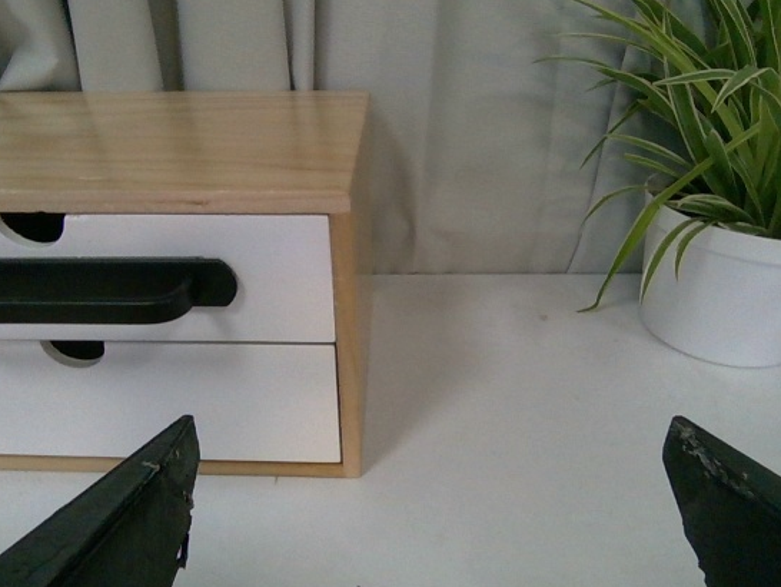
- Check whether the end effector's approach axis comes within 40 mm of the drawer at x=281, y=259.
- No.
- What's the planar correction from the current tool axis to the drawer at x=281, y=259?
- Left by 6 cm; down by 6 cm.
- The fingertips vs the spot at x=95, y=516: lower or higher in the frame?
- Higher.
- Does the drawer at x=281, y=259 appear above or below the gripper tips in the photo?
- Above.
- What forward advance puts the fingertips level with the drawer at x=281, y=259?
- About 19 cm.
